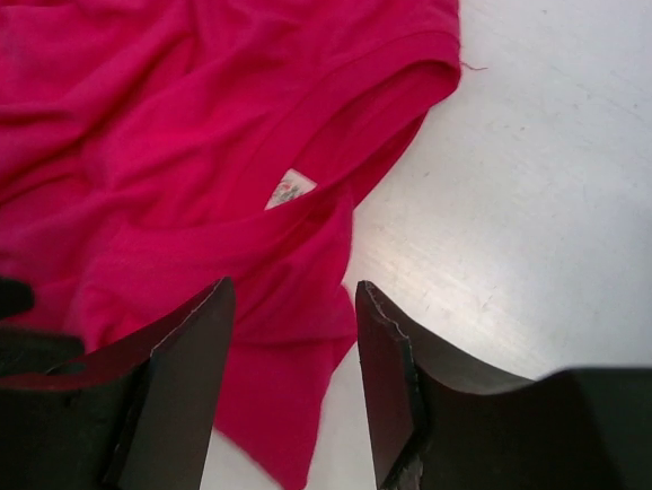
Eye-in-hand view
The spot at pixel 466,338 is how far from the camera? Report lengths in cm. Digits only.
23.3
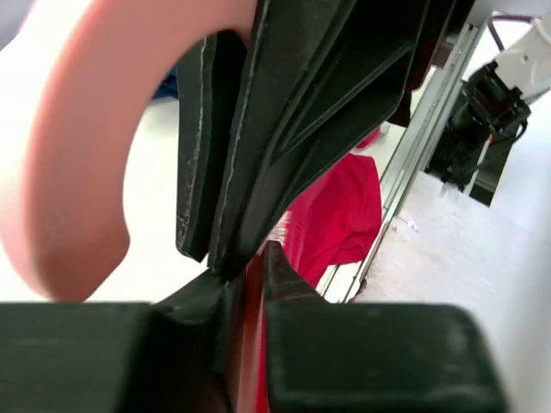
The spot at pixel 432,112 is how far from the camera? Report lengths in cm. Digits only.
58.5
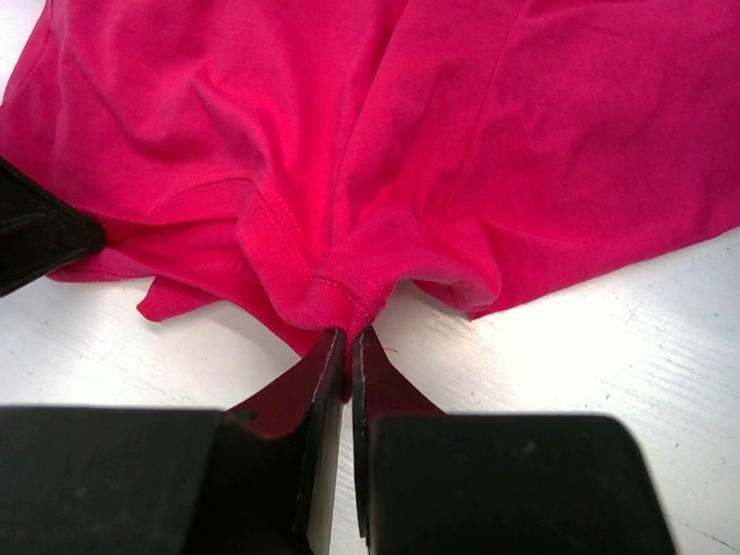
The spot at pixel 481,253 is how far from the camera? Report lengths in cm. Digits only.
21.1
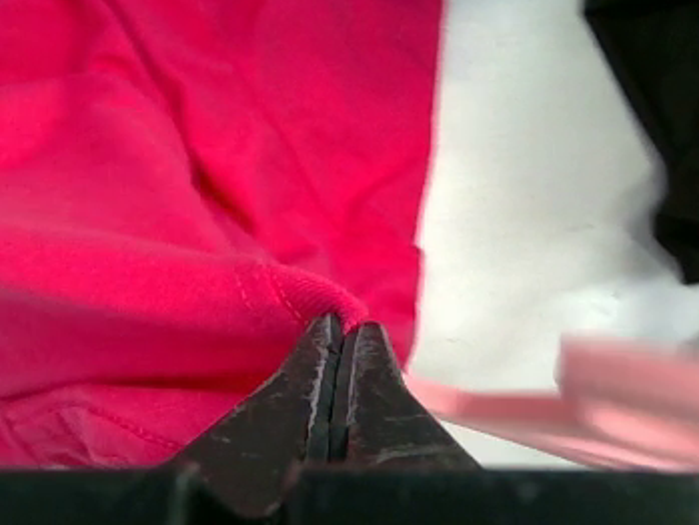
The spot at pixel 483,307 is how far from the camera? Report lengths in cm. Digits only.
47.2
